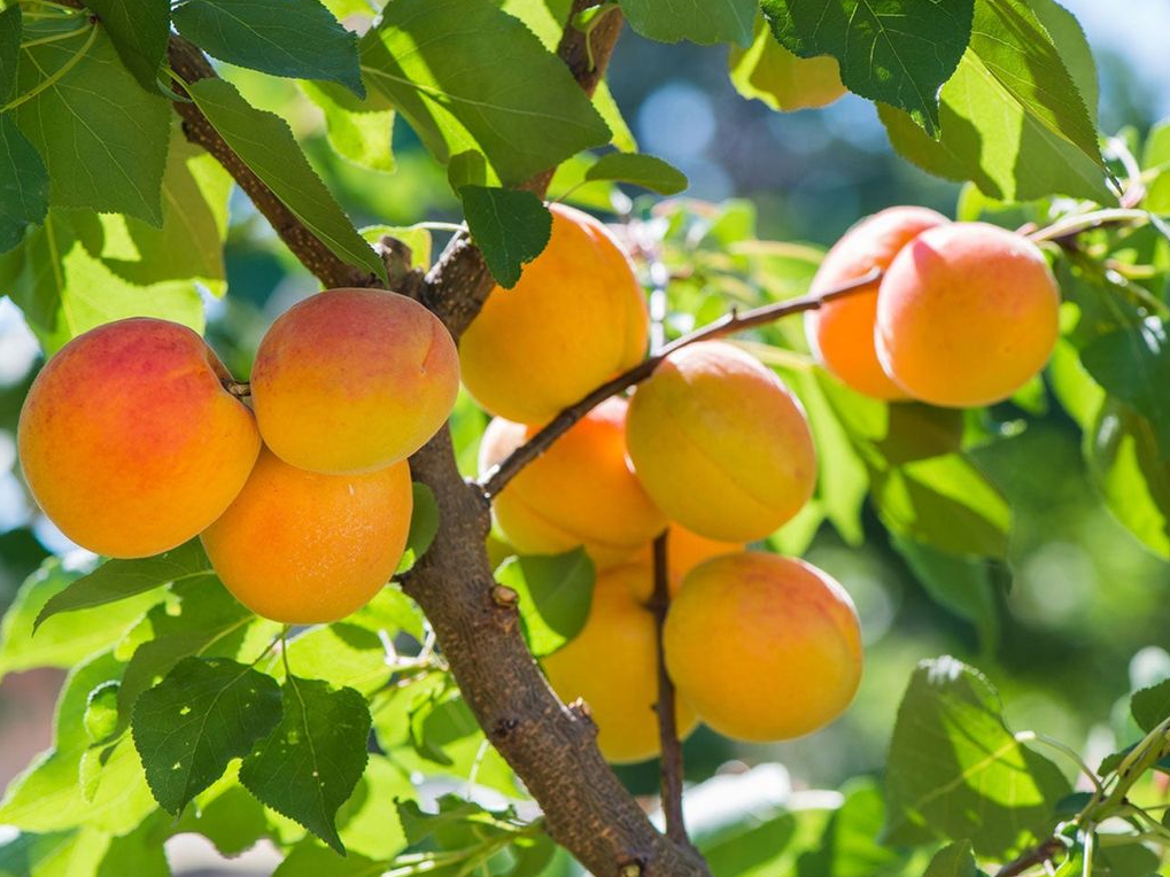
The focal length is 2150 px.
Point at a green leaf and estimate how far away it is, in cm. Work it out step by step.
Position in the image: (477, 83)
Opposite edges: (380, 23), (589, 147)
Size in pixels = sqrt((589 - 380)^2 + (147 - 23)^2) = 243 px
Real size ≈ 5.4 cm
Depth = focal length * real size / size in pixels = 2150 * 5.4 / 243 = 47.8 cm
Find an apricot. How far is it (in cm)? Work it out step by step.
Position in the image: (134, 439)
Opposite edges: (97, 551), (176, 325)
Size in pixels = sqrt((176 - 97)^2 + (551 - 325)^2) = 239 px
Real size ≈ 4.9 cm
Depth = focal length * real size / size in pixels = 2150 * 4.9 / 239 = 44.1 cm
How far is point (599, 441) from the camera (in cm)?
58.7
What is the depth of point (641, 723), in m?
0.601
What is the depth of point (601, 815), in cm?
51.2
